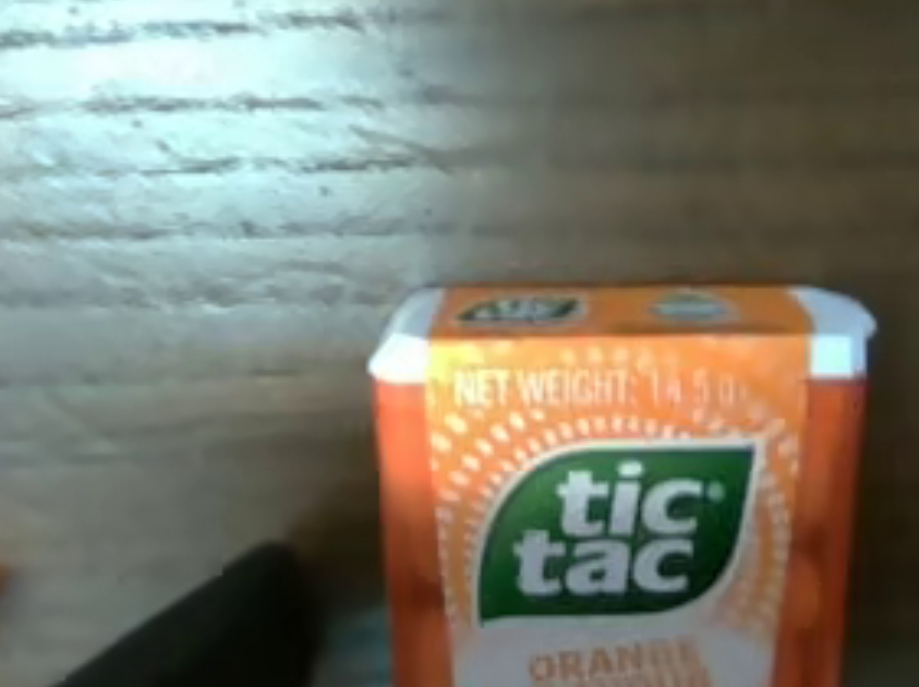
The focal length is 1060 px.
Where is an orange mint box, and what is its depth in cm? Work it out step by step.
Position in the image: (616, 420)
Opposite edges: (387, 549), (848, 549)
Size in the image = 848 - 387 = 461 px
Actual size ≈ 3.7 cm
Distance = focal length × actual size / size in the image = 1060 × 3.7 / 461 = 8.5 cm
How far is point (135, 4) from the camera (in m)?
0.087
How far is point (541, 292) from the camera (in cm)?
9.3
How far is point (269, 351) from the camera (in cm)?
9.4
